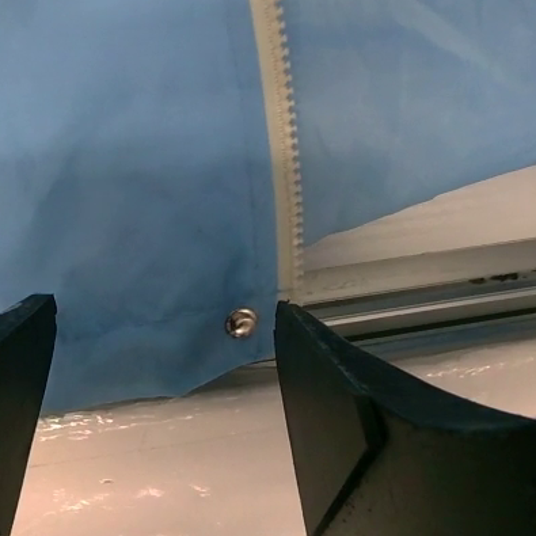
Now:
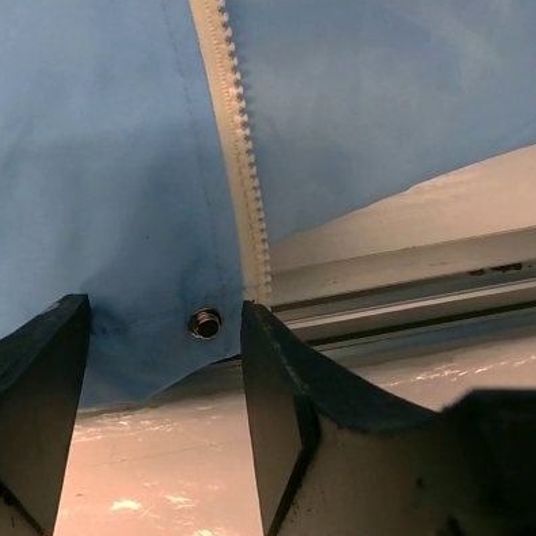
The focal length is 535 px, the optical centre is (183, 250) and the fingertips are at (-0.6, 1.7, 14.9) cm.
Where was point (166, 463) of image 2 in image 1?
[193, 452]
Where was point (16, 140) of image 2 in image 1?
[80, 141]
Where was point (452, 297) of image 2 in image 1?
[459, 302]
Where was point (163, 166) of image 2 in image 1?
[214, 170]
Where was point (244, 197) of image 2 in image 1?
[287, 201]
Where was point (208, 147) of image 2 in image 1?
[257, 154]
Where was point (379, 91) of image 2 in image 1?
[414, 109]
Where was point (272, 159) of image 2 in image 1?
[316, 166]
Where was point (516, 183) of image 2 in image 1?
[520, 199]
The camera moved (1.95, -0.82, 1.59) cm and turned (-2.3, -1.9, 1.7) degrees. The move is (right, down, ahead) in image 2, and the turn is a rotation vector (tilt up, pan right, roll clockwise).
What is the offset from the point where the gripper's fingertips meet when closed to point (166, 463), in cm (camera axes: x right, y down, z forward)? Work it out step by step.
Same point in image 1: (193, 452)
Lens distortion: small
With the camera's turn undone = (193, 452) rotated by (2.3, 1.9, -1.7) degrees = (216, 427)
Disparity in x = 216 - 166 = 50 px
Pixels from centre = 216 - 183 = 33 px
Depth = (focal length * move right - pixels from centre * move ahead) / disparity = (535 * 1.95 - 33 * 1.59) / 50 = (1043.25 - 52.47) / 50 = 990.78 / 50 = 19.8 cm
Right of the camera = (x - centre x) * depth / focal length = (166 - 183) * 19.8 / 535 = -0.6 cm
Down from the camera = (y - centre y) * depth / focal length = (463 - 250) * 19.8 / 535 = 7.9 cm
From the fingertips = (right, down, depth) - fingertips = (-0.6, 7.9, 19.8) - (-0.6, 1.7, 14.9) = (0.0, 6.2, 4.9) cm
Between the fingers? no
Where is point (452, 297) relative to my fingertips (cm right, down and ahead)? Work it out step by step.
Same point in image 1: (459, 302)
Lens distortion: small
With the camera's turn undone = (459, 302) rotated by (2.3, 1.9, -1.7) degrees = (482, 273)
Disparity in x = 482 - 452 = 30 px
Pixels from centre = 482 - 183 = 299 px
Depth = (focal length * move right - pixels from centre * move ahead) / disparity = (535 * 1.95 - 299 * 1.59) / 30 = (1043.25 - 475.41) / 30 = 567.84 / 30 = 18.9 cm
Right of the camera: about 9.7 cm
Down from the camera: about 1.7 cm
From the fingertips = (right, down, depth) - fingertips = (9.7, 1.7, 18.9) - (-0.6, 1.7, 14.9) = (10.3, 0.0, 4.0) cm
Between the fingers? no
